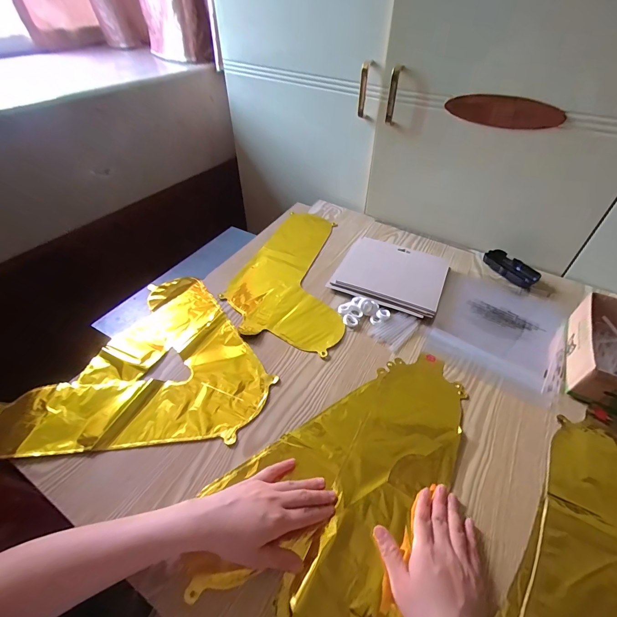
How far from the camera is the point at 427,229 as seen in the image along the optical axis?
0.802m

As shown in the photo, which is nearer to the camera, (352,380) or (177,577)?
(177,577)

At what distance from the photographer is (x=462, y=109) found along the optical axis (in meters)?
0.629

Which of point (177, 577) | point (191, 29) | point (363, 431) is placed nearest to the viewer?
point (177, 577)

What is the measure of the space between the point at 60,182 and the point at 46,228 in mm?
150

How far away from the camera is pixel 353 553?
0.360 meters

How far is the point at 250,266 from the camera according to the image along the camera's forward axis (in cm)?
71.0

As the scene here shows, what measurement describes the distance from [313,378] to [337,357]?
0.056 meters

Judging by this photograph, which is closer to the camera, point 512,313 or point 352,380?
point 352,380

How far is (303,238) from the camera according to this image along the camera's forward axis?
2.599 feet

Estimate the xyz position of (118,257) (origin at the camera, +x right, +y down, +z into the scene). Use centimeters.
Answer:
(-58.0, -15.5, 101.3)

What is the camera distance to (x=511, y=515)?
1.285ft

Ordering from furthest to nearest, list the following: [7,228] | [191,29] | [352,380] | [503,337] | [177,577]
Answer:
[191,29] → [7,228] → [503,337] → [352,380] → [177,577]

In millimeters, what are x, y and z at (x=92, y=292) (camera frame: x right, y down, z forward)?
(-652, -48, 1002)

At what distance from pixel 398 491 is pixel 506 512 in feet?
0.418

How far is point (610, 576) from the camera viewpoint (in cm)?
35.2

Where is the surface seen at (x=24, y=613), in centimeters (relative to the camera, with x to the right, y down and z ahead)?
(-24.0, 25.8, 28.0)

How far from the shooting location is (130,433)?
0.456 metres

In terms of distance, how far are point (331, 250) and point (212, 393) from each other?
1.368 feet

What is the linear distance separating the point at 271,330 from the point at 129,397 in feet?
0.790

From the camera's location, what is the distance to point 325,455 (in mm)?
438

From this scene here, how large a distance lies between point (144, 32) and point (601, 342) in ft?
5.971
